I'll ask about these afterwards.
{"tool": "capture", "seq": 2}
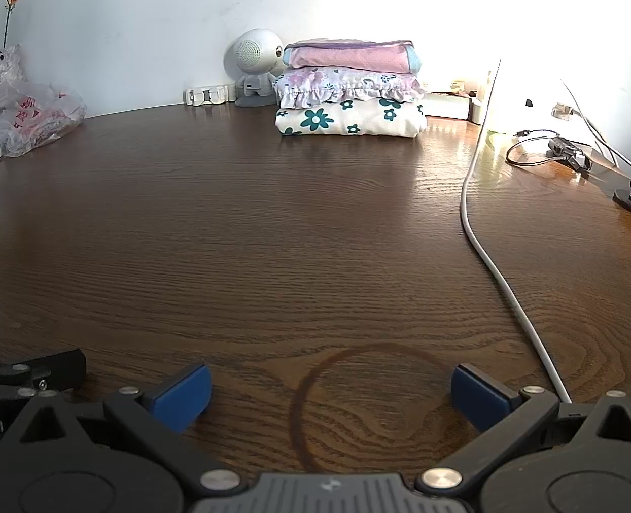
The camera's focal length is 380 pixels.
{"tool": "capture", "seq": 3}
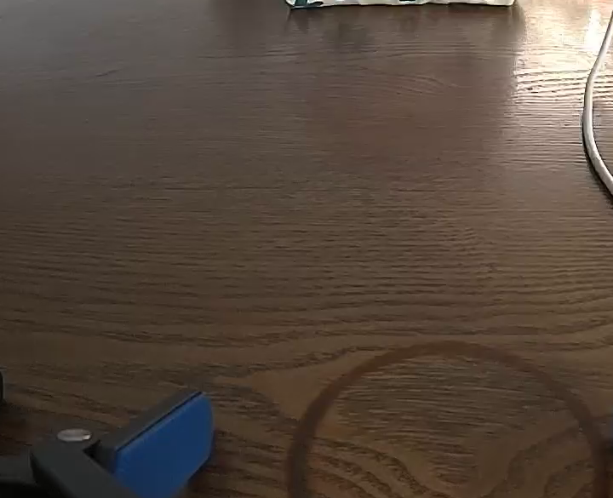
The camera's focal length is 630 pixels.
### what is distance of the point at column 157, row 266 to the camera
0.221 m

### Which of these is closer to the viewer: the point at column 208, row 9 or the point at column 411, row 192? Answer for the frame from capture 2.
The point at column 411, row 192

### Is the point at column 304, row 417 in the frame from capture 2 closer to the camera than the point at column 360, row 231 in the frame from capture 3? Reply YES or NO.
YES

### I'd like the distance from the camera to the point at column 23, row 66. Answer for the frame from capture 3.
0.422 m

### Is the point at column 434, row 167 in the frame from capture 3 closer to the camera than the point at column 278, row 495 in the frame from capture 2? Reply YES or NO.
NO

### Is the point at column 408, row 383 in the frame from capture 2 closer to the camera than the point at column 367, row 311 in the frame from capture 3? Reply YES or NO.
YES

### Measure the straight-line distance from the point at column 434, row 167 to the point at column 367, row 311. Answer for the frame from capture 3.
0.086 m

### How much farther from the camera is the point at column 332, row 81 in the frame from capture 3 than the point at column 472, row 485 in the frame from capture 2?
0.278 m

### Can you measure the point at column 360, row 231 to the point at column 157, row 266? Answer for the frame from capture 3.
0.072 m

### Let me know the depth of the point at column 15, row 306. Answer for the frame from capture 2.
0.202 m

